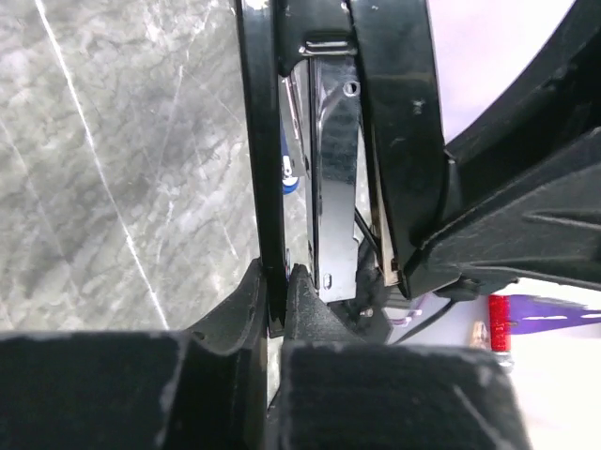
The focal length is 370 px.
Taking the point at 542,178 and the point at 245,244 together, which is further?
the point at 245,244

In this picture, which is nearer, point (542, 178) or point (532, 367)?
point (542, 178)

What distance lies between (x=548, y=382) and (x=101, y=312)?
998mm

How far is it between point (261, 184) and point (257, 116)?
19mm

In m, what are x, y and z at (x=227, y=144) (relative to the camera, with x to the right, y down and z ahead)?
(-0.060, -0.070, 0.311)

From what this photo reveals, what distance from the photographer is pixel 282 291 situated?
0.110 metres

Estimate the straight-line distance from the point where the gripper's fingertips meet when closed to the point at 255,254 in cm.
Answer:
18.2

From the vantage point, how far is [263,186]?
0.105 metres

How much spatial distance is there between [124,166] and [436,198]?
0.686 feet

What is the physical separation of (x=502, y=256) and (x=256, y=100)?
100 mm

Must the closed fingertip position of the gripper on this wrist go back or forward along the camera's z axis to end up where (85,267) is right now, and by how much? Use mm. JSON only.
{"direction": "forward", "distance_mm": 78}

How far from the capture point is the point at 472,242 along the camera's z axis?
124 mm

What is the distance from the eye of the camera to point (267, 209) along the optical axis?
0.109 metres

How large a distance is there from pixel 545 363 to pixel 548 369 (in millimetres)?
21

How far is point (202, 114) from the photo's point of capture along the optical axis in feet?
0.963

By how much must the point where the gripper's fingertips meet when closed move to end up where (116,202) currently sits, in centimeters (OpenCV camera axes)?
(-11.5, -3.4, 9.3)

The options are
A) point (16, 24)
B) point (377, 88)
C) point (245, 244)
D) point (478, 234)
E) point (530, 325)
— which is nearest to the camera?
point (377, 88)

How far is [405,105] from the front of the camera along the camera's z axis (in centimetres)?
10.1

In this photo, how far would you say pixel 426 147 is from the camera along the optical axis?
10.9 centimetres

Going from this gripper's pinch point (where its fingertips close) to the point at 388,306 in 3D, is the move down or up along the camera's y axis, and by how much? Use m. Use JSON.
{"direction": "down", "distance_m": 0.084}

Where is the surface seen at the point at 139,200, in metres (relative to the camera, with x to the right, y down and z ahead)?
(-0.111, -0.019, 0.254)

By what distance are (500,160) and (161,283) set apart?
0.736 ft

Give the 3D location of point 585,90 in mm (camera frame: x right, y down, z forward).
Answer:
(105, -51, 134)

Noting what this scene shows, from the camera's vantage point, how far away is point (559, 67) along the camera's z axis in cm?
13.1

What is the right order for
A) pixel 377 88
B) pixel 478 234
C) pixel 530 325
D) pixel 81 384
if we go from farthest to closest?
pixel 530 325
pixel 478 234
pixel 377 88
pixel 81 384

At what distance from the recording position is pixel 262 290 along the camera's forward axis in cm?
11.0

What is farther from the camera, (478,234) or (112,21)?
(112,21)
